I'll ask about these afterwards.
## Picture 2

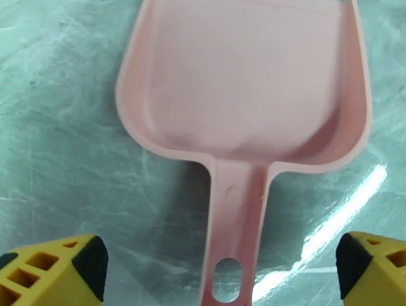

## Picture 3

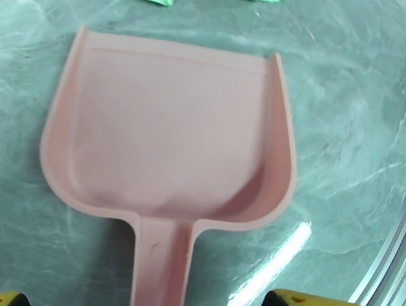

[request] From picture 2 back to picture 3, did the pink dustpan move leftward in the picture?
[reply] Yes
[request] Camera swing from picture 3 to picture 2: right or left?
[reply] Left
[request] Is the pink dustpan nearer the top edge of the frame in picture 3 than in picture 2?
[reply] No
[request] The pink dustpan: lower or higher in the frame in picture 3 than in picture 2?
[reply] Lower
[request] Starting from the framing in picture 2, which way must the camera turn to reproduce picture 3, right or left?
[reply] Right
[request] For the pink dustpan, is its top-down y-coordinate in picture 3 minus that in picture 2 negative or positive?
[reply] Positive
